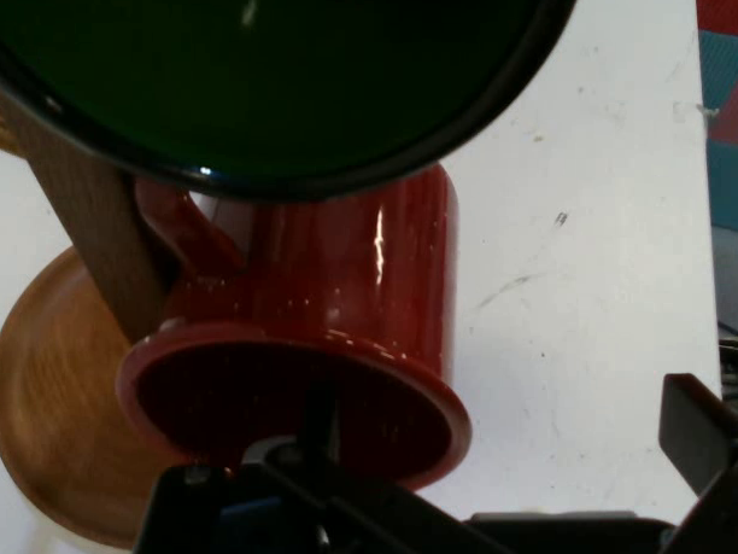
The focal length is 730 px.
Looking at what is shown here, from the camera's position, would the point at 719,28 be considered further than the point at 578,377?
Yes

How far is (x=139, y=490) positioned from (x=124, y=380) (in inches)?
3.89

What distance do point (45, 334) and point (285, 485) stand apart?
0.21m

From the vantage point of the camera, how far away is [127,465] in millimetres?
280

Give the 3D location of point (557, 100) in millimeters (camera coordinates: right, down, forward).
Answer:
(101, -94, 392)

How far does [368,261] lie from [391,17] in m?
0.09

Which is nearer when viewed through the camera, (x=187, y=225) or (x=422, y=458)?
(x=187, y=225)

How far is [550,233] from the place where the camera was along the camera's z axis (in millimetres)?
348

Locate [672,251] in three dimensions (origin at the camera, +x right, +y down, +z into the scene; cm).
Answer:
(14.1, -1.2, 34.2)

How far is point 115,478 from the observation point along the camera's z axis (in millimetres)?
277

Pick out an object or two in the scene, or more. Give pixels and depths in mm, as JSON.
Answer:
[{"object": "mug", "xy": [328, 333], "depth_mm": 175}]

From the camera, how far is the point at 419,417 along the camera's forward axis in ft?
0.77

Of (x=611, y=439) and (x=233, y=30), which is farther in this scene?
(x=611, y=439)

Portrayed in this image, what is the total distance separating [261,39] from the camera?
12.0 cm

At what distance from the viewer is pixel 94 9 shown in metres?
0.11

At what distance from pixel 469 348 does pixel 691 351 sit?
0.09 metres

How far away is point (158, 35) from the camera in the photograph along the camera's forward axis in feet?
0.39

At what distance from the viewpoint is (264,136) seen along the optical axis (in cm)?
12.5
